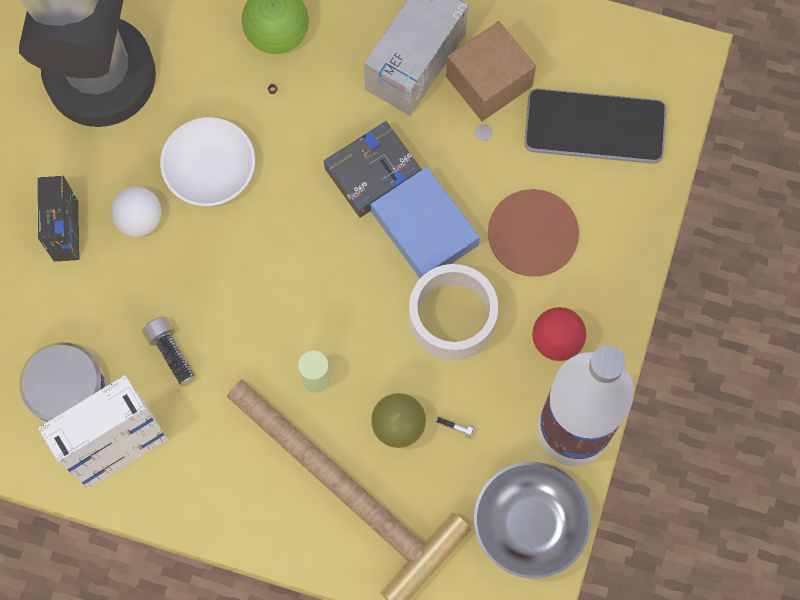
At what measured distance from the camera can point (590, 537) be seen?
1.683 m

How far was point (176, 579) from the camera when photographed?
256.0 centimetres

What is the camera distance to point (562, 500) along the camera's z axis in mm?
1685

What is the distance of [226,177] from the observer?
1.788 m

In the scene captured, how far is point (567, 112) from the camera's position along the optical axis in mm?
1804

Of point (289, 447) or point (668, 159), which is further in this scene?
point (668, 159)

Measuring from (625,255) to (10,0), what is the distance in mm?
750

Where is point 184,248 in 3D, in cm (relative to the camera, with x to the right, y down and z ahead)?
(-23.4, -5.6, 176.9)

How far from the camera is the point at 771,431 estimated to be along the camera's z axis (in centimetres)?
262.4

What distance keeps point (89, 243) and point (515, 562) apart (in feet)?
1.875

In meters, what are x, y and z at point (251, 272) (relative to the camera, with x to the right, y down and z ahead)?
(-0.160, -0.030, 1.762)

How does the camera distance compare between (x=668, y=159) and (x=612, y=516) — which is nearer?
(x=668, y=159)

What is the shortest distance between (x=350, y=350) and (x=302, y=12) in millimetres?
376

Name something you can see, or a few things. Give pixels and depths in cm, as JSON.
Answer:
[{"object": "box", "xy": [371, 167], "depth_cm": 176.5}, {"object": "bottle", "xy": [585, 406], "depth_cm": 149.9}]

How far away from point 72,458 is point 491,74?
605mm

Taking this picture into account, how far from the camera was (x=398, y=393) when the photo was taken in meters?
1.684

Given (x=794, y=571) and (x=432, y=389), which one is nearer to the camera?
(x=432, y=389)

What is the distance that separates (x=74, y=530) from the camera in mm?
2582
